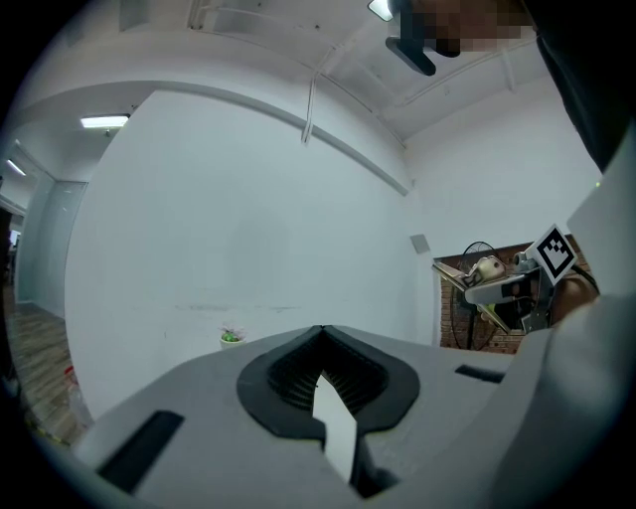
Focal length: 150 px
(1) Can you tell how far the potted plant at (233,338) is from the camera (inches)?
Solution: Estimated at 13.9 inches.
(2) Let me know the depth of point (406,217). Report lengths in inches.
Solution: It's 55.4 inches away.
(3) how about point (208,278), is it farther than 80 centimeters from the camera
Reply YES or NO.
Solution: NO
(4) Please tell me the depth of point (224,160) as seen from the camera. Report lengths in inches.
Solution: Its depth is about 21.8 inches.
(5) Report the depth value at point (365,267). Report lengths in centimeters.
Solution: I'd estimate 92.8 centimeters.
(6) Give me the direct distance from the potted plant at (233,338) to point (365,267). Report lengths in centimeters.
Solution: That's roughly 80.1 centimeters.
